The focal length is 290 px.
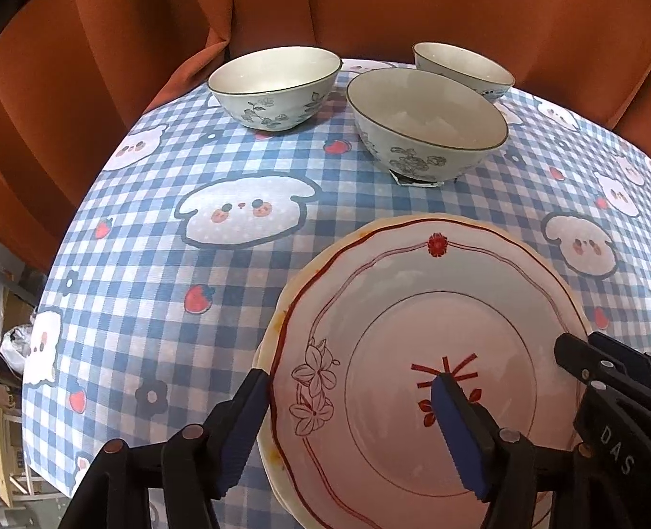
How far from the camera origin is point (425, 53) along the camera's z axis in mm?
278

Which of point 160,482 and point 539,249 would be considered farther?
point 539,249

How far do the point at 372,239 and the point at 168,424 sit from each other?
0.555 feet

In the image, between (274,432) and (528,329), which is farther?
(528,329)

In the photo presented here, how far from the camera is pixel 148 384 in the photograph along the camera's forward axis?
161 mm

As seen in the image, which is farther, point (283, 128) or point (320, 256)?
point (283, 128)

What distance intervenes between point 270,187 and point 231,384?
0.16m

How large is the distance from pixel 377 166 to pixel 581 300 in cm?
21.9

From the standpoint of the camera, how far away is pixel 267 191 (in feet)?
0.78

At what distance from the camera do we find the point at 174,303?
0.19 m

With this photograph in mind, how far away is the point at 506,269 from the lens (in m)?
0.14

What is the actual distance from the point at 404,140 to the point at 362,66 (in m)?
0.30

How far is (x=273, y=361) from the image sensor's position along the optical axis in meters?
0.12

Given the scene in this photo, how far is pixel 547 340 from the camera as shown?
12.8 cm

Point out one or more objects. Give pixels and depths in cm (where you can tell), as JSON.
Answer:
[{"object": "red-trimmed plate", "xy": [392, 308], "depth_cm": 14.6}, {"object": "checked tablecloth", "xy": [250, 194], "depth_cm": 23.6}, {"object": "large bowl", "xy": [426, 122], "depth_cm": 22.4}, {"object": "orange curtain", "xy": [107, 61]}]

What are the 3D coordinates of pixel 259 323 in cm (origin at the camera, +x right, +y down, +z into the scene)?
(-4.2, 3.7, 18.1)

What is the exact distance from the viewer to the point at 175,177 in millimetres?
255

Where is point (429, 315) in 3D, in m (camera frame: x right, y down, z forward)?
(0.055, 0.027, 0.147)
